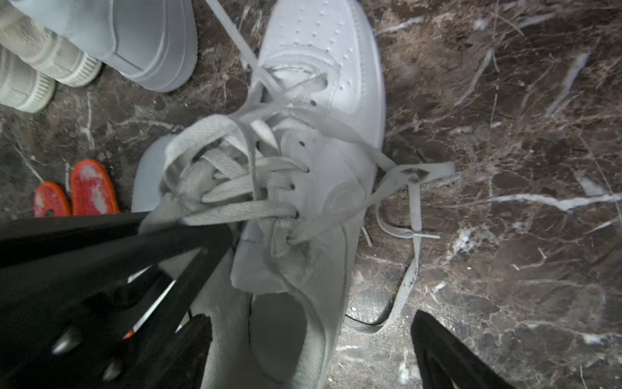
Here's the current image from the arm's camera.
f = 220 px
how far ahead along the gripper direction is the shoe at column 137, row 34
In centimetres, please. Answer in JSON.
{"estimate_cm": 15.6}
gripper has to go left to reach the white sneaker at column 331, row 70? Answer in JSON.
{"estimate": false}
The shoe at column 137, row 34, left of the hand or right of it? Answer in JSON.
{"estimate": "left"}
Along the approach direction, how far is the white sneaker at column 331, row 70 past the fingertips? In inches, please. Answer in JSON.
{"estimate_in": 4.0}
